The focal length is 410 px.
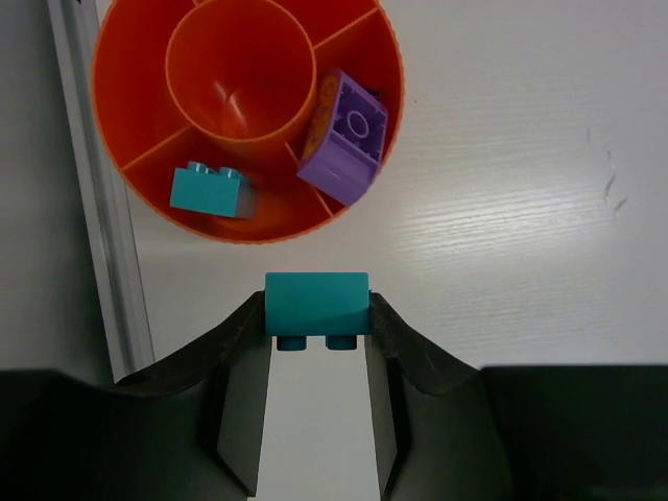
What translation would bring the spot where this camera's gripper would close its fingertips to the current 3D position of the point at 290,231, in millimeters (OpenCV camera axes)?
(-17, -28, 57)

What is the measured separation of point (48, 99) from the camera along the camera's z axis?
1.036 ft

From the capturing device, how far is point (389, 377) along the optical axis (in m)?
0.077

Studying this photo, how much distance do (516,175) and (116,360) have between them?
1.070 feet

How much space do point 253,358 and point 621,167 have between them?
0.318 metres

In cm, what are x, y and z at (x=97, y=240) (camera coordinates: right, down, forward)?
(-19.1, -0.8, 32.2)

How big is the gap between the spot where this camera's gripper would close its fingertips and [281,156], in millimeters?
87

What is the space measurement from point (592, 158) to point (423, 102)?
5.25 inches

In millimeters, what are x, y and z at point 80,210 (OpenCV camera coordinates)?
(-212, -34, 334)

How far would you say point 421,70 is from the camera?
29.1cm

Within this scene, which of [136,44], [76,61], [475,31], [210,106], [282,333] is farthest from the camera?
[76,61]

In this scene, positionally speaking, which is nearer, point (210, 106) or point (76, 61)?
point (210, 106)

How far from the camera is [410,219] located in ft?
0.971

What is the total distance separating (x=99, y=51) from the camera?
18.9 centimetres

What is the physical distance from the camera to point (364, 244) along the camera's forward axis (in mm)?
295

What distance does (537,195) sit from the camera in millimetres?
300

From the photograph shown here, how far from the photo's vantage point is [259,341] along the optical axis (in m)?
0.116

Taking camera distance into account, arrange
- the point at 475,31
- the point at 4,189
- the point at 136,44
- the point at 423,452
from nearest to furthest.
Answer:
the point at 423,452 → the point at 136,44 → the point at 4,189 → the point at 475,31

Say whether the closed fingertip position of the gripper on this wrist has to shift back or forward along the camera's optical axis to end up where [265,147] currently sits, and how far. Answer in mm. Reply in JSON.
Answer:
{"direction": "forward", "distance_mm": 34}

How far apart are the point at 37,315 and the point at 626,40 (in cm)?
46.3

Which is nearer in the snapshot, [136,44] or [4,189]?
[136,44]

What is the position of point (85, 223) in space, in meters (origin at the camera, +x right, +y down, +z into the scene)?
(-0.209, -0.022, 0.335)

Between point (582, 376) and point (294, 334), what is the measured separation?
9.7 centimetres

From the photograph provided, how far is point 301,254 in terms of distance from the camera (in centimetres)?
29.3

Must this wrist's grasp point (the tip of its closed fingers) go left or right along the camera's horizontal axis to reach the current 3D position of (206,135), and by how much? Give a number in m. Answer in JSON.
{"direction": "left", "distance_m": 0.050}

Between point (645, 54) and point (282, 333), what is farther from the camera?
point (645, 54)

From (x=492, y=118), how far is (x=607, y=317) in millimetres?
174
